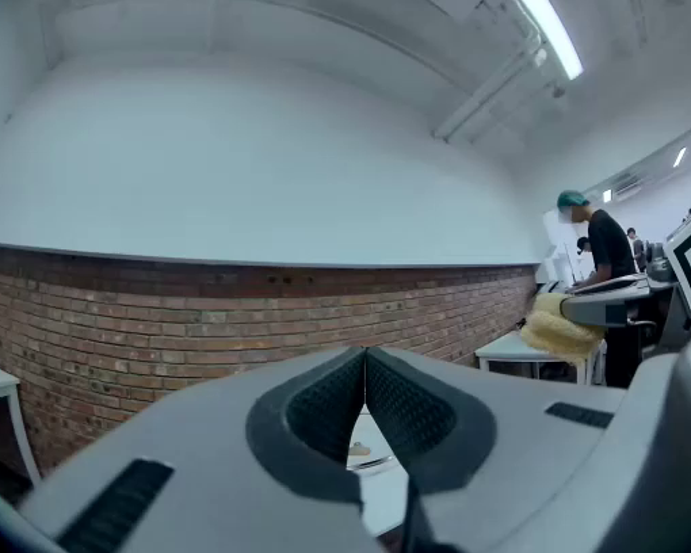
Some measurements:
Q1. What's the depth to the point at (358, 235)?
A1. 1.046 meters

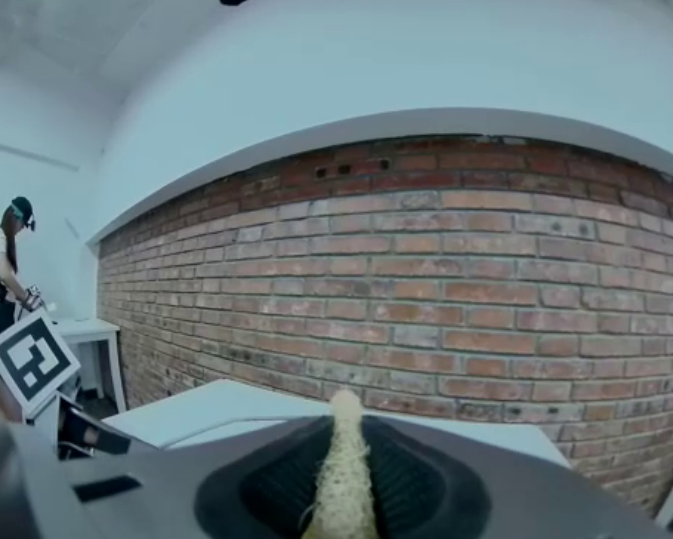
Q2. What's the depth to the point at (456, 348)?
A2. 0.467 meters

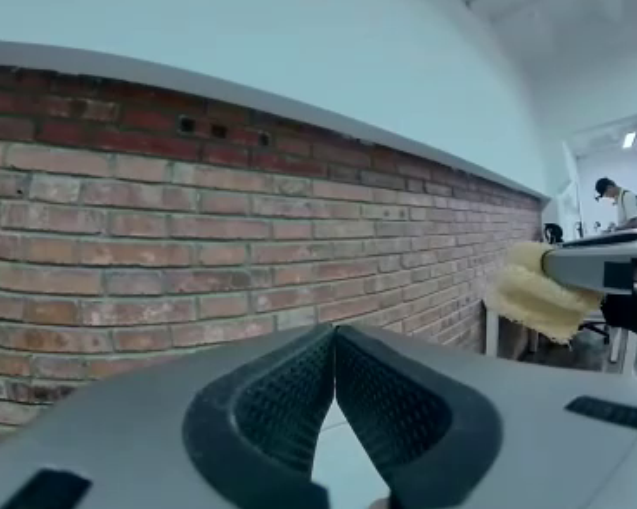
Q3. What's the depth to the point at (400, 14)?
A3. 0.728 meters

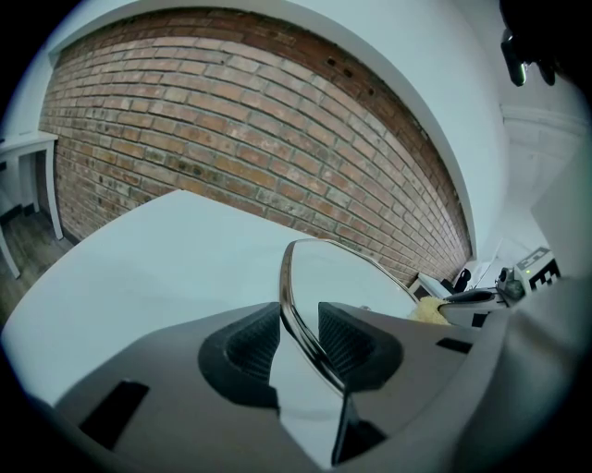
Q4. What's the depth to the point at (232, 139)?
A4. 0.384 meters

